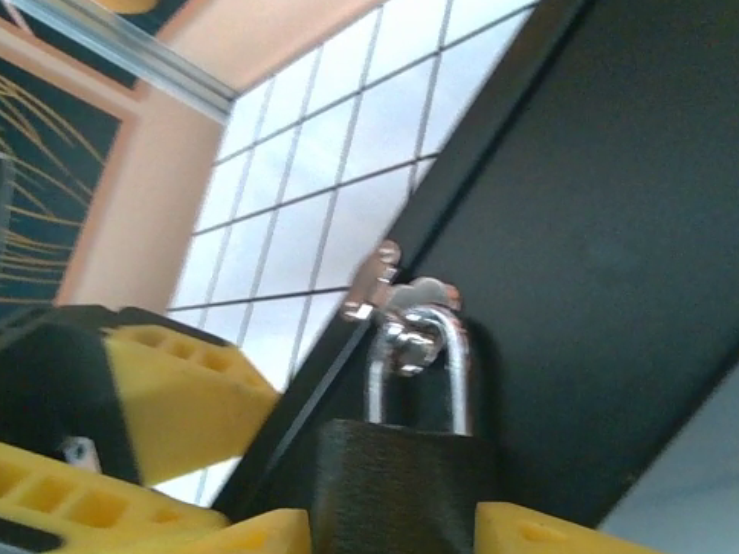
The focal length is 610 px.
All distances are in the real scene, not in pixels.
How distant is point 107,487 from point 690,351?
0.12m

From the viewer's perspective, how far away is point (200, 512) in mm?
136

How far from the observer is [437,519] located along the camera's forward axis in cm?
9.5

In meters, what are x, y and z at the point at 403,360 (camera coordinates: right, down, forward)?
(0.007, 0.018, 0.128)

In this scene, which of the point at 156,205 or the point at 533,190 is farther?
the point at 156,205

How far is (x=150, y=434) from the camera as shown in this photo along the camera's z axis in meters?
0.20

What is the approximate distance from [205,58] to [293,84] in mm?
195

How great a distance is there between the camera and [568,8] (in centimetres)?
13.3

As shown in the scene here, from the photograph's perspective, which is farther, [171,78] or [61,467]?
[171,78]

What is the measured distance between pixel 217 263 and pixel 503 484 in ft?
2.02

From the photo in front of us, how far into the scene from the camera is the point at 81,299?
74.0 cm

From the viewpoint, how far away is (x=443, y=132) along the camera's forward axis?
453 mm

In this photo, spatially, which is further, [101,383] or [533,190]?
[101,383]

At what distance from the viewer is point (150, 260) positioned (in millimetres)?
799

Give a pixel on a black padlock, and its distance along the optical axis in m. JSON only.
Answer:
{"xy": [396, 510], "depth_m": 0.094}

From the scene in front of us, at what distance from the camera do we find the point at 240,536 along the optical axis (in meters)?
0.08

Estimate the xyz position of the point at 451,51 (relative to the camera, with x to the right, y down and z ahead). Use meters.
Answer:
(0.065, -0.177, 0.485)

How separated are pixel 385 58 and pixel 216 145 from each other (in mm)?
353
